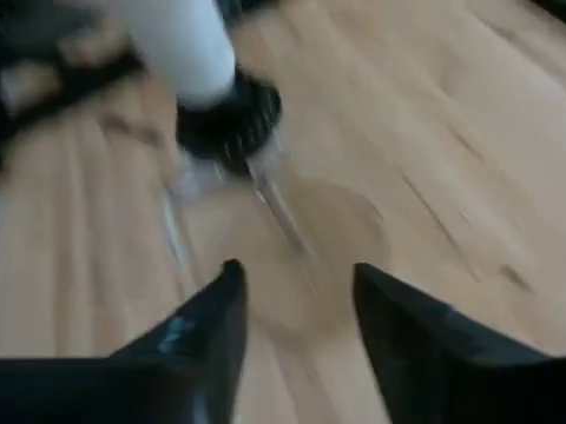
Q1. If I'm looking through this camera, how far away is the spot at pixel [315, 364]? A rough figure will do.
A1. 31 cm

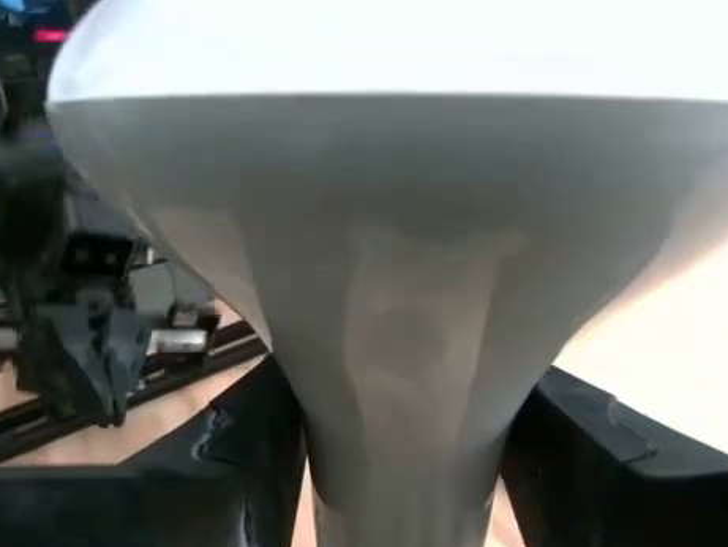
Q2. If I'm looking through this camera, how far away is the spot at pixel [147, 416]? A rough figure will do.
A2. 64 cm

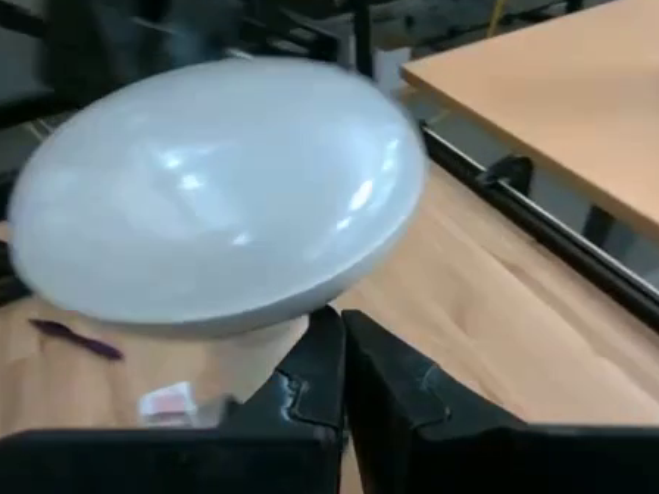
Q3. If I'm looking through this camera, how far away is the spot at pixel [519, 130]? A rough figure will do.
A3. 74 cm

